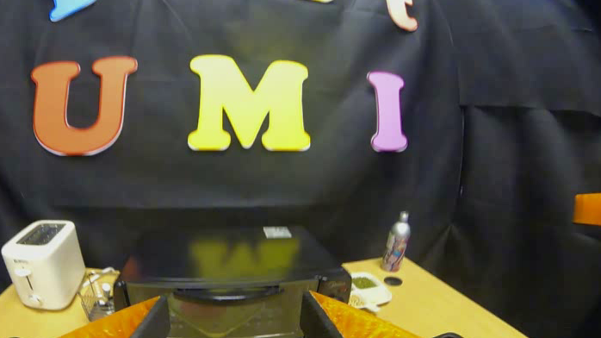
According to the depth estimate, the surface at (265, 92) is 68.6 cm from the camera.
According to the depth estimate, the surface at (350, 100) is 78.4 cm from the camera.
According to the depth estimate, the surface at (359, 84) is 79.5 cm from the camera.
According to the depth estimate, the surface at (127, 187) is 55.2 cm from the camera.
